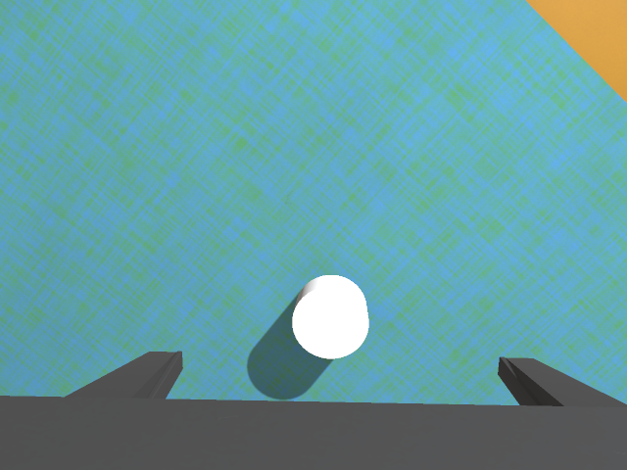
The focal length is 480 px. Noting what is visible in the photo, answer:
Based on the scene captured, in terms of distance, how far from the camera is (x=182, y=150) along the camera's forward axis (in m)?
0.20

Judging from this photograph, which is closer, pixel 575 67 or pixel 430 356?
pixel 575 67

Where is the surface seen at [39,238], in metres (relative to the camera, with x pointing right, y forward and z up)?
(-0.118, 0.206, -0.001)

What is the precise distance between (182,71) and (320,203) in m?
0.07

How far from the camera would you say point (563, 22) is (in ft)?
0.59

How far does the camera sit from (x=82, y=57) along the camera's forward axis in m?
0.19

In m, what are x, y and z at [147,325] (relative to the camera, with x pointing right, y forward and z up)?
(-0.073, 0.212, -0.040)

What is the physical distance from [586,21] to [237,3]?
0.13 meters

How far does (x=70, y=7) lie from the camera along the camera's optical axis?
0.610 ft

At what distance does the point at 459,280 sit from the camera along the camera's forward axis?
0.20 metres

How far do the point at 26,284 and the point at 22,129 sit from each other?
0.07 metres

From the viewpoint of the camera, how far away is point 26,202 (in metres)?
0.20

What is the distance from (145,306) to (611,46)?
8.44 inches

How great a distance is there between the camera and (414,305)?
0.20 metres

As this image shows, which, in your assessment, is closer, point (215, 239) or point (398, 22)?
point (398, 22)

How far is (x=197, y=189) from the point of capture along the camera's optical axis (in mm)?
198
